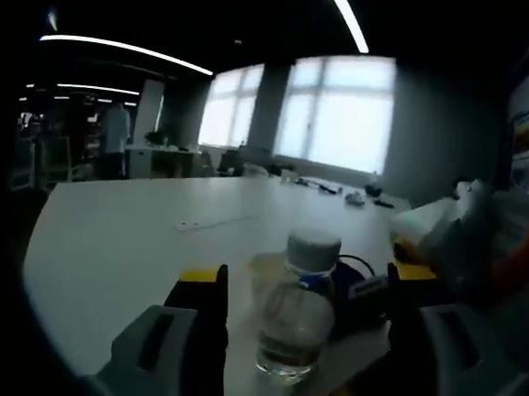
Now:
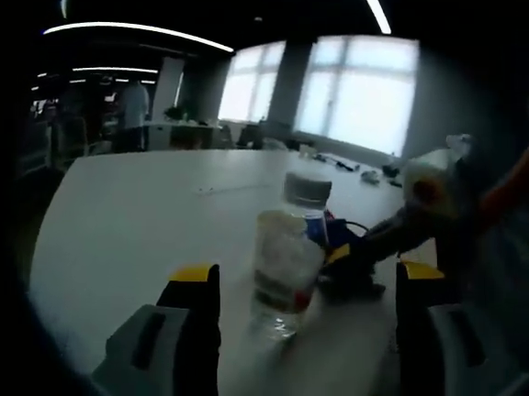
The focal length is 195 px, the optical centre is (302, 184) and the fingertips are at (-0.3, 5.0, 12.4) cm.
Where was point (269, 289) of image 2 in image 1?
[276, 349]
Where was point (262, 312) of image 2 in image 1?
[269, 363]
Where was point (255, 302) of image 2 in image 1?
[262, 356]
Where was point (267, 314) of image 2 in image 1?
[275, 368]
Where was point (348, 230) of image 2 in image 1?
[343, 264]
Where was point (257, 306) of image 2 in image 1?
[264, 359]
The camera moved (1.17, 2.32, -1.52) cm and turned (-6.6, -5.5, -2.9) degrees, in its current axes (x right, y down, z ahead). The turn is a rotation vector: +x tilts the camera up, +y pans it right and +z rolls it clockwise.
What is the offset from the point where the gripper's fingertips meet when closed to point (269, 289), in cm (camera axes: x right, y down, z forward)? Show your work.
In image 1: (276, 349)
Lens distortion: too large to triangulate
Estimated depth: about 12.9 cm
Right of the camera: about -2.5 cm
Down from the camera: about 7.9 cm
Offset = (right, down, depth) - fingertips = (-2.5, 7.9, 12.9) - (-0.3, 5.0, 12.4) = (-2.2, 2.9, 0.5) cm
Is that point where the fingertips would close? no
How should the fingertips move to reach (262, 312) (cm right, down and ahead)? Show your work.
In image 1: (269, 363)
Lens distortion: too large to triangulate
Estimated depth: about 14.1 cm
Right of the camera: about -3.5 cm
Down from the camera: about 11.2 cm
Offset = (right, down, depth) - fingertips = (-3.5, 11.2, 14.1) - (-0.3, 5.0, 12.4) = (-3.2, 6.2, 1.7) cm
Is that point where the fingertips would close? no
